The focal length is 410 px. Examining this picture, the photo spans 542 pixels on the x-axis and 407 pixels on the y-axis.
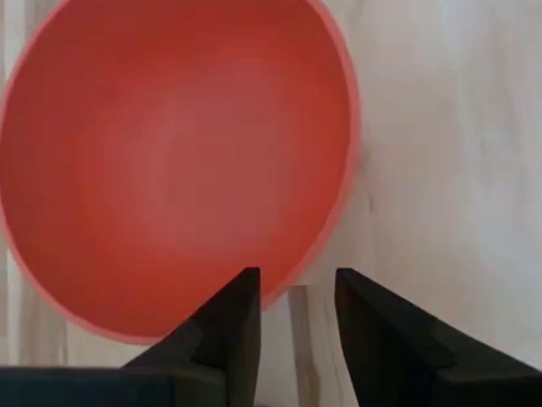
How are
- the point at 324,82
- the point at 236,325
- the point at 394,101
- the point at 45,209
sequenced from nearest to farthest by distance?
the point at 236,325
the point at 324,82
the point at 45,209
the point at 394,101

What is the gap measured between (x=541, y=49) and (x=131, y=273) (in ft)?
0.685

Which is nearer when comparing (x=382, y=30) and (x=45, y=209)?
(x=45, y=209)

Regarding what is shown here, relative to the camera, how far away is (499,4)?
0.625 feet

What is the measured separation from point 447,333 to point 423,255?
0.122 meters

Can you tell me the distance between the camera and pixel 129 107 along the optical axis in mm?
202

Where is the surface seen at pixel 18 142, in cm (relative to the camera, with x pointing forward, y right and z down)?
(17.0, -10.8, -2.6)

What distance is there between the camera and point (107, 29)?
0.581 ft

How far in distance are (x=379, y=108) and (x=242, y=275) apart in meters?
0.132

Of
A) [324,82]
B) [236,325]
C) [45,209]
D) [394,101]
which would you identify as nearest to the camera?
[236,325]

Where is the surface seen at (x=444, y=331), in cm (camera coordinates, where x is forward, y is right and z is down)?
(7.1, 3.0, 2.2)

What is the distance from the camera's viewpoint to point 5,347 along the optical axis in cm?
23.9

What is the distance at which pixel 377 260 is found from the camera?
0.191 m

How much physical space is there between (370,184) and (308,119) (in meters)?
0.045

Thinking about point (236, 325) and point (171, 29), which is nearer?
point (236, 325)

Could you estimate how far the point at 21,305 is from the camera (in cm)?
24.0

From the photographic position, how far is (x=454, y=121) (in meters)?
0.189

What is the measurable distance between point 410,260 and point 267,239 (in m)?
0.066

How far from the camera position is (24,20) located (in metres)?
0.267

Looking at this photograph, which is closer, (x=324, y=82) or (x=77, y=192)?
(x=324, y=82)

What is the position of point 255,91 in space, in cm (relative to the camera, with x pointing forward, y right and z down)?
(19.6, -0.8, -5.4)

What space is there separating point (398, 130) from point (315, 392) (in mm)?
130

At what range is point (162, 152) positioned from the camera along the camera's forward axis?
212 mm
